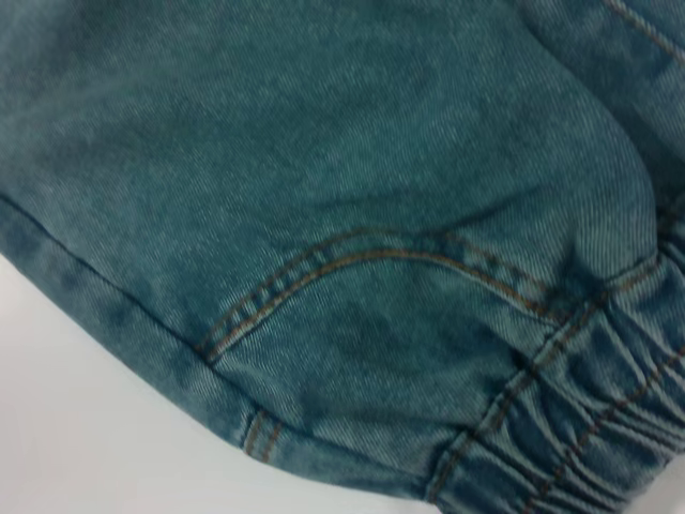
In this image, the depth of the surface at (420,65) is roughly 19.5 cm.
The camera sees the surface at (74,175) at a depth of 21.0 cm.
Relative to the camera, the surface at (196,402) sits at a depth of 20.0 cm.
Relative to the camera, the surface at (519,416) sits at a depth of 18.1 cm.
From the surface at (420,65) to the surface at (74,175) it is 11.5 cm.
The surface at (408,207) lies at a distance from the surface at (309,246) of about 3.3 cm.
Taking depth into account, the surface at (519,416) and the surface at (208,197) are 11.4 cm apart.
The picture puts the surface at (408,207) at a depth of 19.2 cm.
